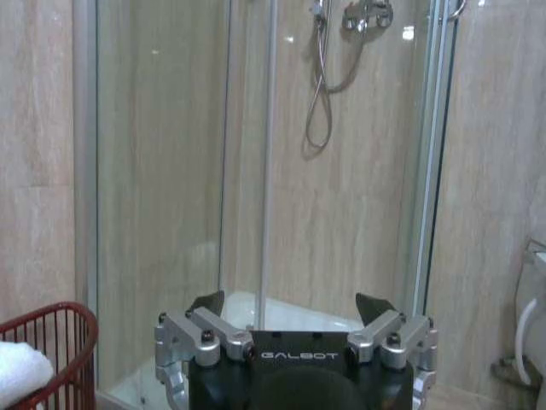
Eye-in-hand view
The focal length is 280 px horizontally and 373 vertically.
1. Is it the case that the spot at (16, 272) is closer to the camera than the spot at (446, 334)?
Yes.
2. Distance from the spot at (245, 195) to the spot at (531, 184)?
Approx. 47.2 inches.
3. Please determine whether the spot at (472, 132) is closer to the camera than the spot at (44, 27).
No.
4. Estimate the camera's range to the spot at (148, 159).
Approx. 31.4 inches.
